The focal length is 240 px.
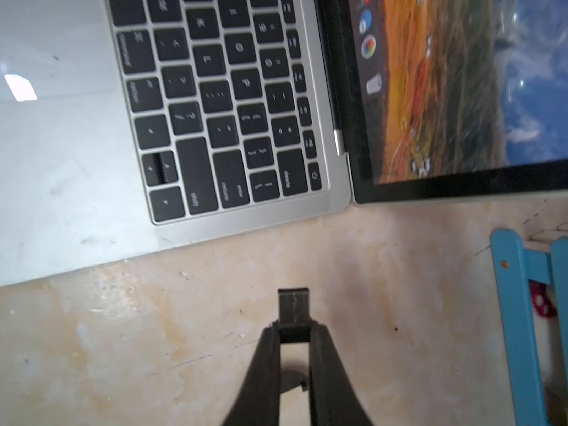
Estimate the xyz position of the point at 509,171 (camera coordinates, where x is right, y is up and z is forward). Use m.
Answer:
(0.091, 0.016, 0.092)

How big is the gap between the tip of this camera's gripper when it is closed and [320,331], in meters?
0.015

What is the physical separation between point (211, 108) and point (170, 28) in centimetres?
4.6

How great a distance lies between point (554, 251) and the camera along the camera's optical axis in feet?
0.476

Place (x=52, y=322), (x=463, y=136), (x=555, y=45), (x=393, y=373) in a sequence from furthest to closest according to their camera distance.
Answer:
(x=393, y=373)
(x=52, y=322)
(x=463, y=136)
(x=555, y=45)

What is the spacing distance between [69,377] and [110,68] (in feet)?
0.549

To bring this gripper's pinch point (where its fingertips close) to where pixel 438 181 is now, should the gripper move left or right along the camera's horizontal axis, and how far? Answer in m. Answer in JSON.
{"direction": "right", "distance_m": 0.072}

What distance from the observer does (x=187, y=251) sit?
15.2cm

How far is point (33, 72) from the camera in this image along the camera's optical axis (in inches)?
5.07

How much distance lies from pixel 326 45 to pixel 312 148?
0.063 meters

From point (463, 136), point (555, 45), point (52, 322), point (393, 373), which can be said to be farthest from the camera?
point (393, 373)

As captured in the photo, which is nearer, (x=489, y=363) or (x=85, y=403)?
(x=85, y=403)

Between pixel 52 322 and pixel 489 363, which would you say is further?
pixel 489 363

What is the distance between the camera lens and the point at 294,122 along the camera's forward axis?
15.1 centimetres

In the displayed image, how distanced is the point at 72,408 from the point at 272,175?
0.574 feet

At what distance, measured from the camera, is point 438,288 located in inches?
7.23

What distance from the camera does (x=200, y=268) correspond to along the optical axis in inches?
6.07

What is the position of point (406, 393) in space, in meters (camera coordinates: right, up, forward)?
(0.096, -0.131, 0.184)

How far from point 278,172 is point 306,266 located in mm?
63

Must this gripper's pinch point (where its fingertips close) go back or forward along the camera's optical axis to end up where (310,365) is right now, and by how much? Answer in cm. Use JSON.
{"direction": "back", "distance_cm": 2.1}

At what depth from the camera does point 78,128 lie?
0.436ft

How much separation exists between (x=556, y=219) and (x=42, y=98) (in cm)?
37.8

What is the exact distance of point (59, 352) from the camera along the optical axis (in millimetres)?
144

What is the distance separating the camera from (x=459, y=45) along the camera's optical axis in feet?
0.318

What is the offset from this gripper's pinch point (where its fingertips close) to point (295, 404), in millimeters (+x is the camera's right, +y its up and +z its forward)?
(4, -77, 74)

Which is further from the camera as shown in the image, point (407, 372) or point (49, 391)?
point (407, 372)

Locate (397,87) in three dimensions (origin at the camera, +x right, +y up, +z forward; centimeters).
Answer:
(6.0, 6.2, 12.2)
